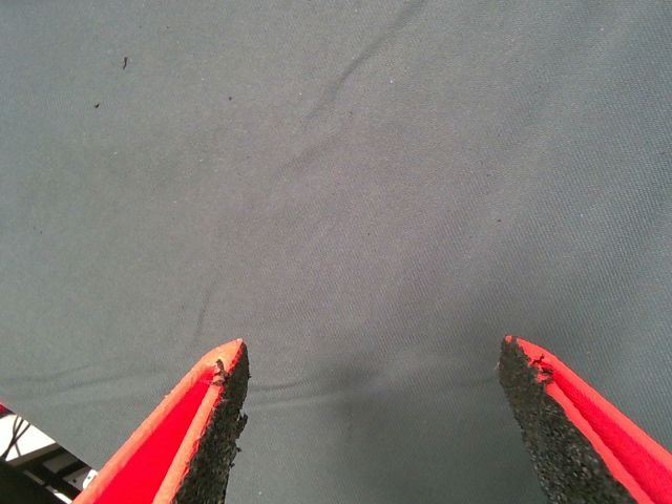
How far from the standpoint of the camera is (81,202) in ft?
0.602

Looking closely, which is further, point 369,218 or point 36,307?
point 36,307

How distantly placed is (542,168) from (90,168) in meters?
0.193

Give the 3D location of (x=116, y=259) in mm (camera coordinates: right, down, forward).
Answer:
(-103, 0, 182)

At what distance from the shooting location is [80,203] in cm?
18.4

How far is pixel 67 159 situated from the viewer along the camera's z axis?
0.602 feet

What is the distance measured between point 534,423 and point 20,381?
0.225m

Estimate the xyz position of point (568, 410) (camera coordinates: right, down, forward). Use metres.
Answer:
(0.041, 0.028, 0.073)

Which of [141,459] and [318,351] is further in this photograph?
[318,351]

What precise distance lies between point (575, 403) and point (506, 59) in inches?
5.17

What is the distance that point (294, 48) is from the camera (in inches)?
6.52

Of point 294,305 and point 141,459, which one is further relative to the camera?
point 294,305

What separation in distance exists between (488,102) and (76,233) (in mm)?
188

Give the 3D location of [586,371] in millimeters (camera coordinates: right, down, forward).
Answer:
(94, 43, 154)

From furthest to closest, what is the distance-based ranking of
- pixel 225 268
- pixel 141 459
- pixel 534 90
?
1. pixel 225 268
2. pixel 534 90
3. pixel 141 459

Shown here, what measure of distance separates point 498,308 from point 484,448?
0.057 metres

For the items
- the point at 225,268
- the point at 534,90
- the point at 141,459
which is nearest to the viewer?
the point at 141,459

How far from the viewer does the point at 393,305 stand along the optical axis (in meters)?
0.165

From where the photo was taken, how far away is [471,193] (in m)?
0.158

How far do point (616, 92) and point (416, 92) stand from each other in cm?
7.4

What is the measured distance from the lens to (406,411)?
166 millimetres

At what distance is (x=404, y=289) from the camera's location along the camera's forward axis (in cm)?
16.4

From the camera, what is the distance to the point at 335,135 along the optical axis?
6.50 inches
